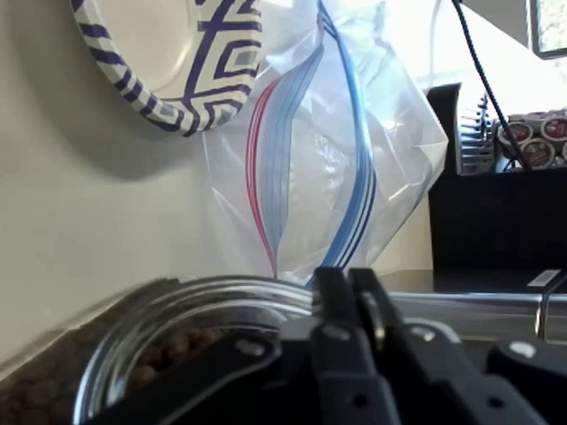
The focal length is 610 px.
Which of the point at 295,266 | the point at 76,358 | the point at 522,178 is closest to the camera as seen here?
the point at 76,358

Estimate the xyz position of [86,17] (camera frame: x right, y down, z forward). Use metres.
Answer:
(-0.084, -0.083, 0.257)

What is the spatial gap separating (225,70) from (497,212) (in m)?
0.49

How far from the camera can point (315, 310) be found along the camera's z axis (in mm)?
151

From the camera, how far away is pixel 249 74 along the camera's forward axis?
36.9 centimetres

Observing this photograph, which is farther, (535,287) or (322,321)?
(535,287)

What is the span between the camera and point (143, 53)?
1.107ft

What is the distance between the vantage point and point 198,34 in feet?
1.23

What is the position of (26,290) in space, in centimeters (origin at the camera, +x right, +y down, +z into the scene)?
(-11.5, 3.5, 26.1)

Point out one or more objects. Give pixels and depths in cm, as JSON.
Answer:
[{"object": "small metallic glint", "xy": [380, 337], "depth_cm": 13.6}]

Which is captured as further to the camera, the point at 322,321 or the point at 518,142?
the point at 518,142

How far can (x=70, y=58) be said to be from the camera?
29.2 centimetres

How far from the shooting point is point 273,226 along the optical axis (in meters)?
0.35

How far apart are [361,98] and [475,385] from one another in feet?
1.00

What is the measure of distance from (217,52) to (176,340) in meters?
0.24

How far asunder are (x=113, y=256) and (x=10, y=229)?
0.06 m

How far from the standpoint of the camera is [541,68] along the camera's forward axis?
1621mm

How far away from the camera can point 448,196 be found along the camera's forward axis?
77.9cm
